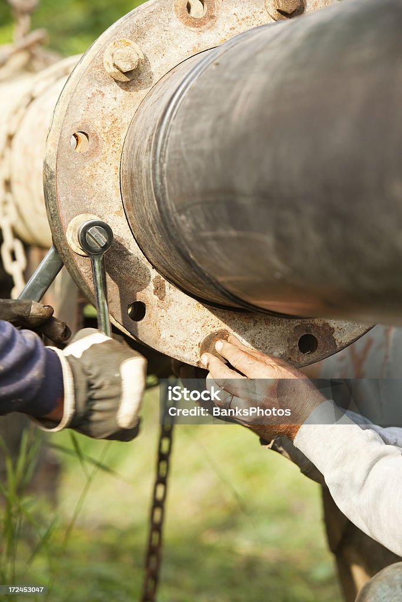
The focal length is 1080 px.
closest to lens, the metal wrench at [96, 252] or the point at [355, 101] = the point at [355, 101]
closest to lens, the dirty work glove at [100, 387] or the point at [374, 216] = the point at [374, 216]
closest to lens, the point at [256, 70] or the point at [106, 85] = the point at [256, 70]
